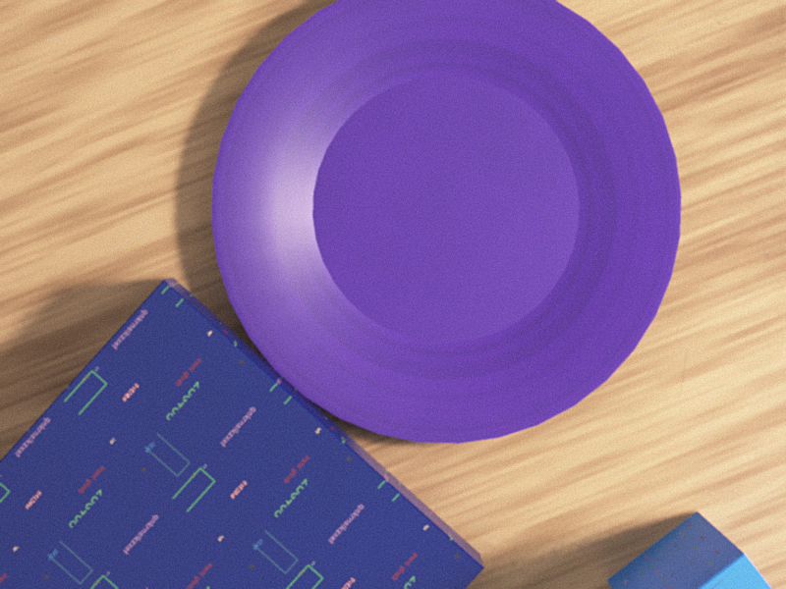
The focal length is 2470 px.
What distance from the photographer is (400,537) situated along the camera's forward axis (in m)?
1.205

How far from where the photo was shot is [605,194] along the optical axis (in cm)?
124.7

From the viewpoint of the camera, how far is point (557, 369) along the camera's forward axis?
4.080 feet

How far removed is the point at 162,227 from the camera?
4.120 feet

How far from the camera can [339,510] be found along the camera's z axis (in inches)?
47.42

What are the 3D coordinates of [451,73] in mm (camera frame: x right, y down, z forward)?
(30, -112, 1250)

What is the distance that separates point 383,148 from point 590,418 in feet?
0.568

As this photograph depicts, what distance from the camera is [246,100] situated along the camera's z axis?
1235 millimetres

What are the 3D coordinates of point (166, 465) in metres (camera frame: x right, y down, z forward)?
(-0.110, 0.083, 1.204)

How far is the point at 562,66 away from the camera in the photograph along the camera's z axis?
4.074ft

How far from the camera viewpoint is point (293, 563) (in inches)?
47.45

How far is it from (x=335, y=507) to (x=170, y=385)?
10.0 cm

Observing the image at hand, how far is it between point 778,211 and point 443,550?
24.5cm

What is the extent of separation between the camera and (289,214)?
1.248 metres

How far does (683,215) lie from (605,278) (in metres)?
0.052

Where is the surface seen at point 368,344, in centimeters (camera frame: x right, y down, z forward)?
(-1.2, 2.5, 125.0)

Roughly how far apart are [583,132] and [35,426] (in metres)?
0.310

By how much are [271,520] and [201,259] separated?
14.3 cm
